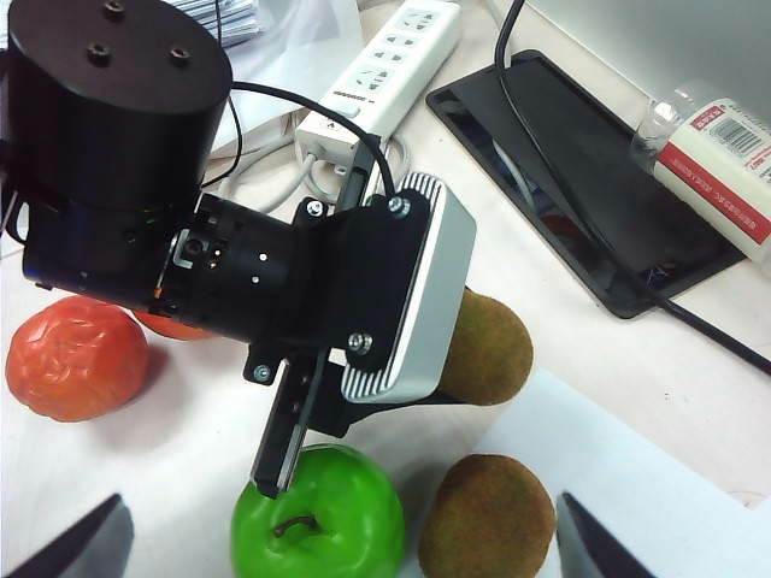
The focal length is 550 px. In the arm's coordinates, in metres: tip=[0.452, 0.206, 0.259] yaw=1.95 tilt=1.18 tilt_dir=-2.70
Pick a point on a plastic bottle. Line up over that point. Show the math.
Plastic bottle: pixel (717, 158)
Spot straight below the gripper: below the picture
Error right in the picture ≈ 0.178 m
Error up in the picture ≈ 0.234 m
Picture right, in the arm's axes = (cos(yaw), sin(yaw)) = (cos(1.95), sin(1.95)) = (-0.370, 0.929)
Picture up, in the arm's axes = (-sin(yaw), cos(yaw)) = (-0.929, -0.370)
Move = error right × picture right + error up × picture up = 0.178 × (-0.370, 0.929) + 0.234 × (-0.929, -0.370) = (-0.283, 0.079) m
New position = tip + move = (0.452, 0.206) + (-0.283, 0.079) = (0.169, 0.285) m
Length of the move = √((-0.283)² + 0.079²) = 0.294 m
Lined up before the move (within 0.02 m)? 0.294 ≥ 0.02, so no
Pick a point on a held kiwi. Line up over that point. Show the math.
Held kiwi: pixel (488, 342)
Spot straight below the gripper: below the picture
Error right in the picture ≈ 0.034 m
Error up in the picture ≈ 0.098 m
Picture right, in the arm's axes = (cos(yaw), sin(yaw)) = (cos(1.95), sin(1.95)) = (-0.370, 0.929)
Picture up, in the arm's axes = (-sin(yaw), cos(yaw)) = (-0.929, -0.370)
Move = error right × picture right + error up × picture up = 0.034 × (-0.370, 0.929) + 0.098 × (-0.929, -0.370) = (-0.104, -0.005) m
New position = tip + move = (0.452, 0.206) + (-0.104, -0.005) = (0.348, 0.201) m
Length of the move = √((-0.104)² + (-0.005)²) = 0.104 m
Lined up before the move (within 0.02 m)? 0.104 ≥ 0.02, so no
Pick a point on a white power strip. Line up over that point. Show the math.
White power strip: pixel (386, 68)
Spot straight below the gripper: below the picture
Error right in the picture ≈ -0.028 m
Error up in the picture ≈ 0.386 m
Picture right, in the arm's axes = (cos(yaw), sin(yaw)) = (cos(1.95), sin(1.95)) = (-0.370, 0.929)
Picture up, in the arm's axes = (-sin(yaw), cos(yaw)) = (-0.929, -0.370)
Move = error right × picture right + error up × picture up = -0.028 × (-0.370, 0.929) + 0.386 × (-0.929, -0.370) = (-0.348, -0.169) m
New position = tip + move = (0.452, 0.206) + (-0.348, -0.169) = (0.104, 0.037) m
Length of the move = √((-0.348)² + (-0.169)²) = 0.387 m
Lined up before the move (within 0.02 m)? 0.387 ≥ 0.02, so no
